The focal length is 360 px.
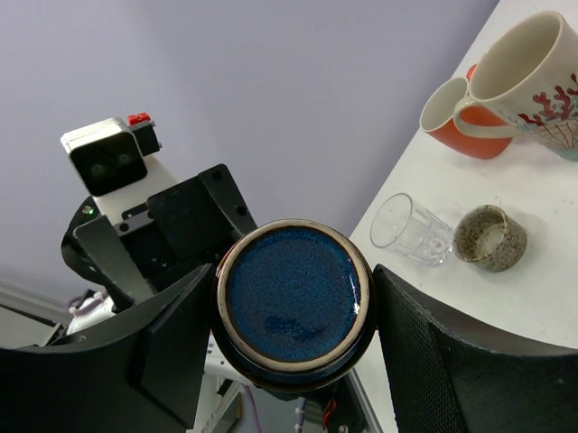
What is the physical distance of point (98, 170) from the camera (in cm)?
22.9

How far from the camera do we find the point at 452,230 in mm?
497

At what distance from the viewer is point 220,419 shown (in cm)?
90.2

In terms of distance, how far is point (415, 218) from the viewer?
1.503 feet

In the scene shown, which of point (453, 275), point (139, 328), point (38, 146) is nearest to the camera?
point (139, 328)

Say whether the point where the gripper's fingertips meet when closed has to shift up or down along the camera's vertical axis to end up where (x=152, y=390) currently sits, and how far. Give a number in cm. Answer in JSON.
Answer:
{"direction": "down", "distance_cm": 2.1}

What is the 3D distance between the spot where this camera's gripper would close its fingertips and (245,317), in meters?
0.04

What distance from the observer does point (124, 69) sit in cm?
61.4

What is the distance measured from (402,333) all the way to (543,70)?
307mm

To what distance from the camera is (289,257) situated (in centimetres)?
11.9

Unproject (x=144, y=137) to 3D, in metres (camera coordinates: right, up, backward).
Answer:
(-0.104, 0.058, -0.243)

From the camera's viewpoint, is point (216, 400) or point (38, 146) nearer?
point (38, 146)

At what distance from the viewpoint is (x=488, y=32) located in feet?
2.07

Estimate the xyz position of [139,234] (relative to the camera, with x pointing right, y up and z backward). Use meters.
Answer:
(-0.105, -0.009, -0.238)

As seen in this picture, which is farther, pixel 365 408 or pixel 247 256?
pixel 365 408

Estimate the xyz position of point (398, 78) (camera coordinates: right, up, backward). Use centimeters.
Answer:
(20.3, 28.4, -70.0)

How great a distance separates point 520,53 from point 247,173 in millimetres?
492

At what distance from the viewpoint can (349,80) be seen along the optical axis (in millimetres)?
686

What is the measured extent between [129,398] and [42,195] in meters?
0.75

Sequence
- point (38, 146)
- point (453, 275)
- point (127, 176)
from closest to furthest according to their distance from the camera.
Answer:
point (127, 176), point (453, 275), point (38, 146)

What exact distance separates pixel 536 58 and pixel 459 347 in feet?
1.30

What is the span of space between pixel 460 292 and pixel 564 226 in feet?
0.44

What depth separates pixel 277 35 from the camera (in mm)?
637

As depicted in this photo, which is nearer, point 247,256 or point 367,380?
point 247,256

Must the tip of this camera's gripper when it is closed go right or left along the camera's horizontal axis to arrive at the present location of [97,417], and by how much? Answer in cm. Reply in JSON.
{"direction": "left", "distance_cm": 3.4}

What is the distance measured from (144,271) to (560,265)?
1.238 feet

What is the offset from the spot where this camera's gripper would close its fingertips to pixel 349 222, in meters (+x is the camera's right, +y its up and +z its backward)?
(0.119, 0.017, -0.642)
